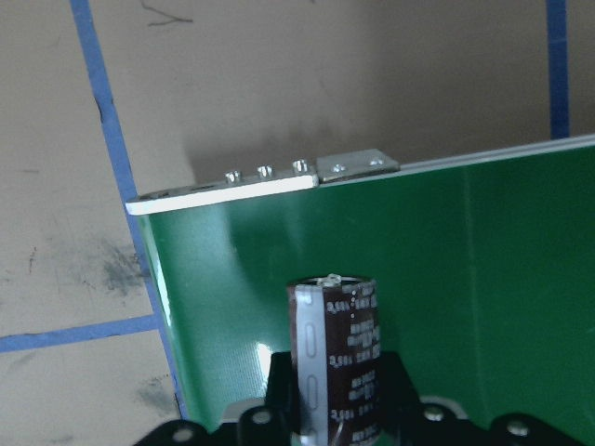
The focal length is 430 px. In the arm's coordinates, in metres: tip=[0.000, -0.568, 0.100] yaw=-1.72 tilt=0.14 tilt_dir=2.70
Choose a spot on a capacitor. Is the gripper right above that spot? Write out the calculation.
Capacitor: pixel (333, 308)
Where the gripper would land: (333, 378)
Error right in the picture: about -0.001 m
Error up in the picture: about 0.038 m
Picture right, in the arm's axes = (cos(yaw), sin(yaw)) = (cos(-1.72), sin(-1.72)) = (-0.149, -0.989)
Picture up, in the arm's axes = (-sin(yaw), cos(yaw)) = (0.989, -0.149)
Move = error right * picture right + error up * picture up = -0.001 * (-0.149, -0.989) + 0.038 * (0.989, -0.149) = (0.038, -0.005) m
Goal = tip + move = (0.000, -0.568) + (0.038, -0.005) = (0.038, -0.573) m
Length of the move = sqrt(0.038^2 + (-0.005)^2) = 0.038 m
Lined up (within 0.02 m)? 0.038 >= 0.02, so no
